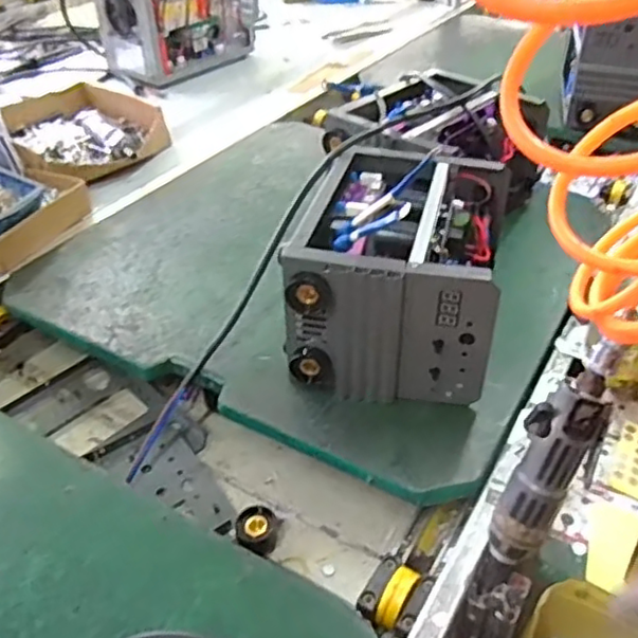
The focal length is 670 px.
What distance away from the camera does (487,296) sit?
564mm

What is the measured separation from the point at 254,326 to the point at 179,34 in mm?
800

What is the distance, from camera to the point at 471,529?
1.768 ft

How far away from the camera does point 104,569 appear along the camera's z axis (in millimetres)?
522

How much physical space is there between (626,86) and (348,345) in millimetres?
762

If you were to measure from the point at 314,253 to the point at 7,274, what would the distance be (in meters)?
0.432

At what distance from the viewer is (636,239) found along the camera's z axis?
0.379 meters

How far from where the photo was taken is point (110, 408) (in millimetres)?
761

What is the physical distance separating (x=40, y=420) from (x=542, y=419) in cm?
53.5

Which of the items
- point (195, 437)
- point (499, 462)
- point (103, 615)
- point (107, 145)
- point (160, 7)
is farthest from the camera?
point (160, 7)

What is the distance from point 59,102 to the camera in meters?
1.161

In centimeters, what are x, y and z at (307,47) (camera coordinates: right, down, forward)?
(-2.4, -59.0, 145.9)

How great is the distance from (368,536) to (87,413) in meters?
0.346

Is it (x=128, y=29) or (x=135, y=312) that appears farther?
(x=128, y=29)

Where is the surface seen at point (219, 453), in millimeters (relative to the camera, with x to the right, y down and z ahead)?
(-102, 140, 711)

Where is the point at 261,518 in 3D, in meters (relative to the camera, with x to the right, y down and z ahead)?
(-0.051, 0.182, 0.619)

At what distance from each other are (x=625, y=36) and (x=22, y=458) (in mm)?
1030

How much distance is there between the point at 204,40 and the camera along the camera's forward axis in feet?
4.385

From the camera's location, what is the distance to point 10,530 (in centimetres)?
55.3

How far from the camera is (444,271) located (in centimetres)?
55.7

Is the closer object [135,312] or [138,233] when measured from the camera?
[135,312]

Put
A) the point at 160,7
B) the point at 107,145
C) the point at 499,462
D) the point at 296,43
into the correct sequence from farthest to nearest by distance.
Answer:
the point at 296,43 > the point at 160,7 > the point at 107,145 > the point at 499,462

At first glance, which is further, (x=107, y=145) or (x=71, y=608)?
(x=107, y=145)
